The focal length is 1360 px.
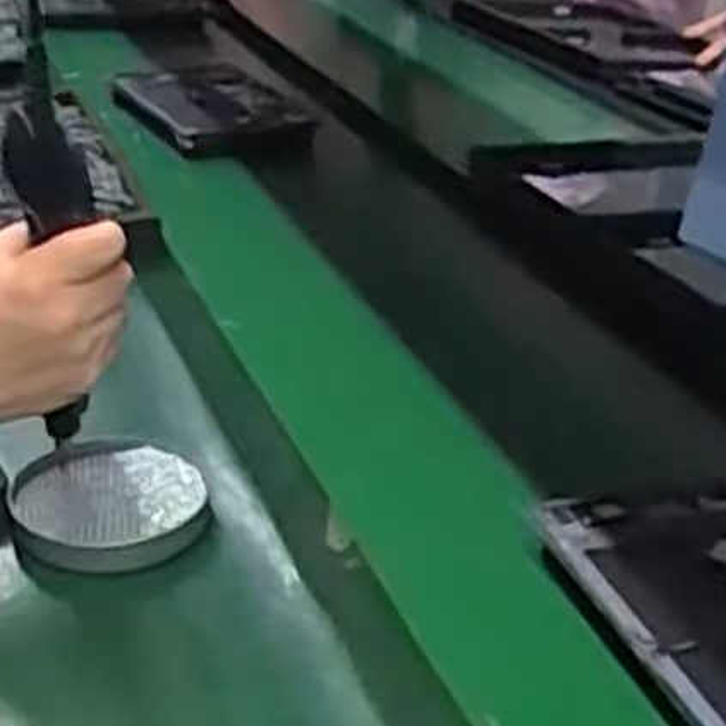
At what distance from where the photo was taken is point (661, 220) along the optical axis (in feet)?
3.76

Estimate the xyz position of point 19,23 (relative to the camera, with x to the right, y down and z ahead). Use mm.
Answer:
(-445, -441, 1713)

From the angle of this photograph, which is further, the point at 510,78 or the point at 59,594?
the point at 510,78

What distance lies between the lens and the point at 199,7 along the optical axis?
75.94 inches

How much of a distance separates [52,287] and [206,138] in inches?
28.42

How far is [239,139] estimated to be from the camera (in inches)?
54.37

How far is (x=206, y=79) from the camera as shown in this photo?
1.53 m

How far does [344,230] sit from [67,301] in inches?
30.01

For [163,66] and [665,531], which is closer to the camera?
[665,531]

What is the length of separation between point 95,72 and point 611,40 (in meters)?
0.85

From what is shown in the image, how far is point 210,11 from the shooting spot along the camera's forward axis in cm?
194.3

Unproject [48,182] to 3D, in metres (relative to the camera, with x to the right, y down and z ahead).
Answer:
(-0.160, -0.092, 0.677)

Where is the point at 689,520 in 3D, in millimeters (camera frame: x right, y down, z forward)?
(181, 87, 776)

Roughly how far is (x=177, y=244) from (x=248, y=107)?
356mm

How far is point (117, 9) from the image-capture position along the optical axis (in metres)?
1.82

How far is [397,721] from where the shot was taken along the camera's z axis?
2.073 ft

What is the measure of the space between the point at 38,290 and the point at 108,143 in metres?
0.60

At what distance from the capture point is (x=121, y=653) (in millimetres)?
697

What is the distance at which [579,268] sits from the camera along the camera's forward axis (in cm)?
126.2

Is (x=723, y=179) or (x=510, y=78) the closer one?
(x=723, y=179)

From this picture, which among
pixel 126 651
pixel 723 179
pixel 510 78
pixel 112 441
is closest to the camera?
pixel 126 651

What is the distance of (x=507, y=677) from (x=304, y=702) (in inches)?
4.04

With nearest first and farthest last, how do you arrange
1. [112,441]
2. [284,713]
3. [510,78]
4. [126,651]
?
1. [284,713]
2. [126,651]
3. [112,441]
4. [510,78]
